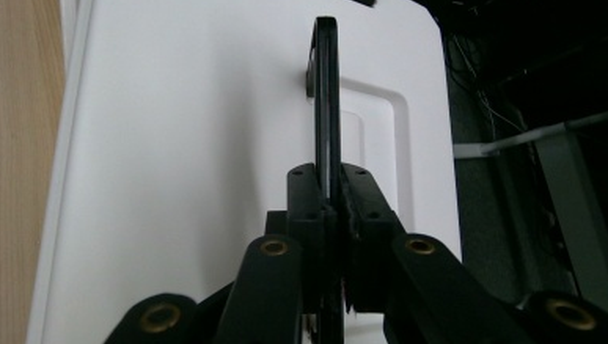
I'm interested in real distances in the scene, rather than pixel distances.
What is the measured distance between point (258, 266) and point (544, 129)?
5.278 feet

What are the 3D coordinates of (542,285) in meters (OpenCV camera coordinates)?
(1.142, 0.541, 1.648)

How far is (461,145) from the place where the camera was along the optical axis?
1.494 metres

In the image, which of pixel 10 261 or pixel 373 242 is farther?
pixel 10 261

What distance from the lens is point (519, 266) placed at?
5.181 ft

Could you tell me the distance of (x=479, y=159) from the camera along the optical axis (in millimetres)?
1577

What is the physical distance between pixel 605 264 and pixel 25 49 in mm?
1767

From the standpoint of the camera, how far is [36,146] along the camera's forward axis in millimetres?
260

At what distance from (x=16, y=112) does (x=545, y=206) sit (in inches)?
81.84

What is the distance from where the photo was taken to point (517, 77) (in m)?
1.635

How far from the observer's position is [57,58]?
280 millimetres

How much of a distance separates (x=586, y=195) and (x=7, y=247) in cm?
168.1

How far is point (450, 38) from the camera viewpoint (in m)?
1.633

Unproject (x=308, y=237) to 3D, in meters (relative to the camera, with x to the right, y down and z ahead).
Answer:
(0.001, 0.015, 0.078)

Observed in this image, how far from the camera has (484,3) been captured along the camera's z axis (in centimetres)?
147.2

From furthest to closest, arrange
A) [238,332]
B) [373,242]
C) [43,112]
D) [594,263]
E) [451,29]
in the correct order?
[451,29], [594,263], [43,112], [373,242], [238,332]

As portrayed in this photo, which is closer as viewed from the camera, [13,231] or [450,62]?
[13,231]

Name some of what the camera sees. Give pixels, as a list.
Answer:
- handle [325,98]
- lid [194,137]
